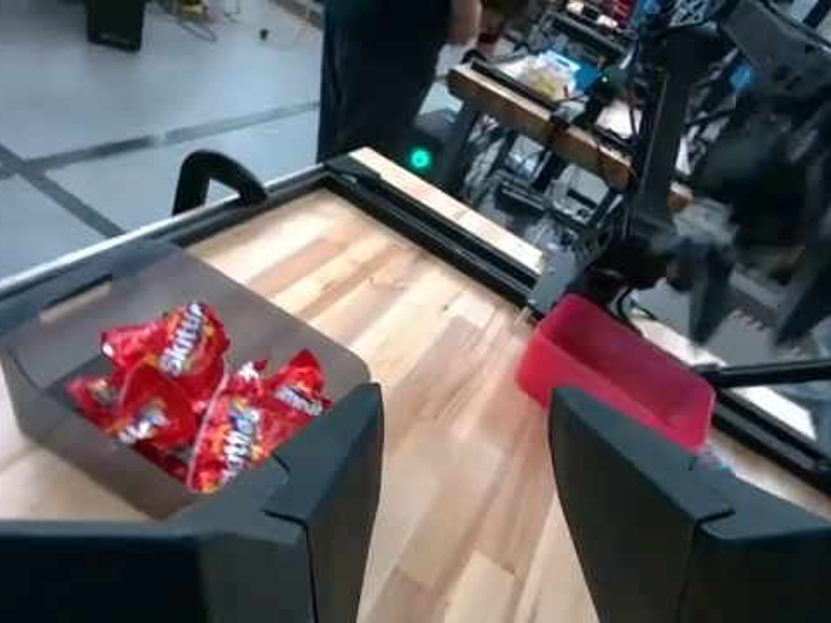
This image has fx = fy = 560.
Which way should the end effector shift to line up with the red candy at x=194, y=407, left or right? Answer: left
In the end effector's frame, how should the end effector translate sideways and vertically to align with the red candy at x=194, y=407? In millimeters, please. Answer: 146 millimeters to the left, then 110 millimeters down
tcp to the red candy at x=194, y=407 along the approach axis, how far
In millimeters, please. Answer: ~199 millimeters
